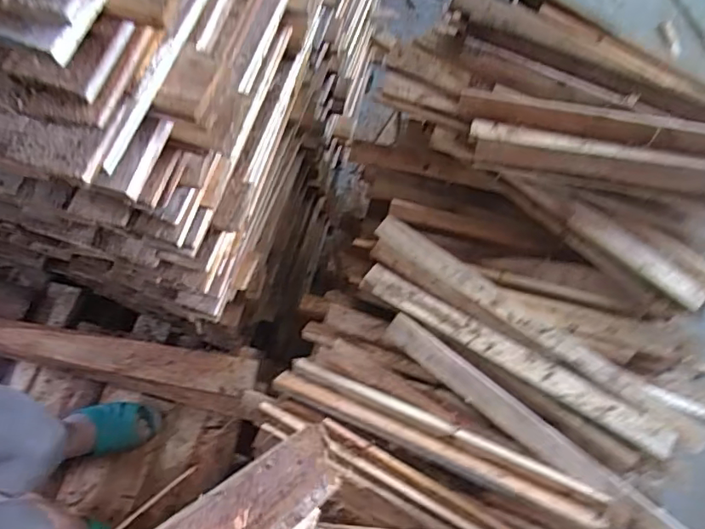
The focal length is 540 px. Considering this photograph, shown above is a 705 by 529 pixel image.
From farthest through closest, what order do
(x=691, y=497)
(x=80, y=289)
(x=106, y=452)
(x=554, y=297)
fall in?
(x=691, y=497) > (x=80, y=289) > (x=106, y=452) > (x=554, y=297)

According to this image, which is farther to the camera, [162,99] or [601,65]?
[601,65]

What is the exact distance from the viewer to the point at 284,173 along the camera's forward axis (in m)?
1.057

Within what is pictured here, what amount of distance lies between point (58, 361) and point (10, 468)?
0.275 m

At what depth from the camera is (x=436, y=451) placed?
0.800 m

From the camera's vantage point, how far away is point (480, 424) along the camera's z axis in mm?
845

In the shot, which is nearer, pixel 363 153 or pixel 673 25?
pixel 363 153

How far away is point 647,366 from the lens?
0.894 m

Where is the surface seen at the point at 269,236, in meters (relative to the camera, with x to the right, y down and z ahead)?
(-0.166, -0.055, 1.083)

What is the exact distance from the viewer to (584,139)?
866 mm

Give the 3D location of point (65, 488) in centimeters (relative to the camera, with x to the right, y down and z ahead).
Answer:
(-53.8, 42.1, 102.0)

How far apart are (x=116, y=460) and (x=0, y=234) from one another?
47.1 centimetres

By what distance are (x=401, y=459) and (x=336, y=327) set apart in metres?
0.261

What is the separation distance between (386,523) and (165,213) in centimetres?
52.3

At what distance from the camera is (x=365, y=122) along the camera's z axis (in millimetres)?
1772

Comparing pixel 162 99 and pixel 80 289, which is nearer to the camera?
pixel 162 99

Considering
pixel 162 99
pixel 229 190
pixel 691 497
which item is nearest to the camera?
pixel 162 99

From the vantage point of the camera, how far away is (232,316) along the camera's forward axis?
1.013 meters

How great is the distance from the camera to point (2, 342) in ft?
3.596

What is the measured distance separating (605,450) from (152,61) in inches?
31.60

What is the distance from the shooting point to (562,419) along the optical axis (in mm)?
837

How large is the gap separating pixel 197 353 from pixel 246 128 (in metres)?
0.506

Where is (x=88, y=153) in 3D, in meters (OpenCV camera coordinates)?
(-0.222, -0.094, 0.458)
